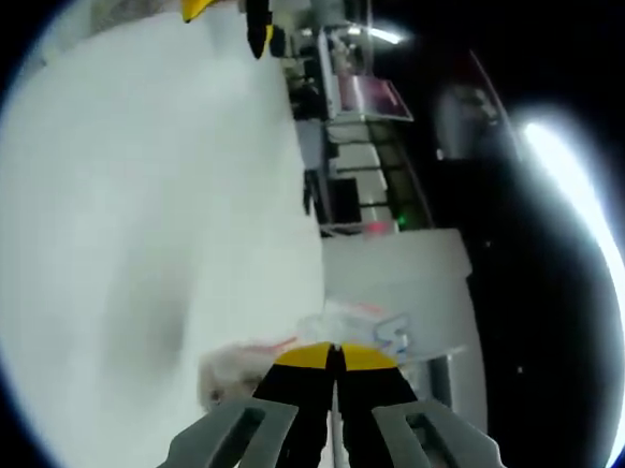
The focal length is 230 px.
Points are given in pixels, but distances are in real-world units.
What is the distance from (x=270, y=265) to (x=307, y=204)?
458mm

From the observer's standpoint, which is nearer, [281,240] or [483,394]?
[281,240]

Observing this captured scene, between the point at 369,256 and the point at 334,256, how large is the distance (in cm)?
47.9

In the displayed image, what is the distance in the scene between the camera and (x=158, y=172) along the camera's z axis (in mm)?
139

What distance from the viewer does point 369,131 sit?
16.700 feet

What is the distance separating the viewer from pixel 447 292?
2.593 m

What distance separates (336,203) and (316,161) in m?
1.041

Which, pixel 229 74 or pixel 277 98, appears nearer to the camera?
pixel 229 74

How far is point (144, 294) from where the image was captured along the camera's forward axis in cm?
11.6

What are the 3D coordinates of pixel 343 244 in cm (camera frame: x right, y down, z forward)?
(42.1, 14.1, 312.0)

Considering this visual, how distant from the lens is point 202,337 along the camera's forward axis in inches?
6.71

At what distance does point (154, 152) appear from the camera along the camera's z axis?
0.432ft

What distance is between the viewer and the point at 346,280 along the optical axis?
9.480 ft

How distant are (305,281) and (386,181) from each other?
13.493 ft

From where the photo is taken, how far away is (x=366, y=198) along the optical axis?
13.895 ft

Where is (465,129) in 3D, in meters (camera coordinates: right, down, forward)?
(0.484, -0.345, 0.556)

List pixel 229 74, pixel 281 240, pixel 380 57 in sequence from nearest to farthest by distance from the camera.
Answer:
pixel 229 74 < pixel 281 240 < pixel 380 57
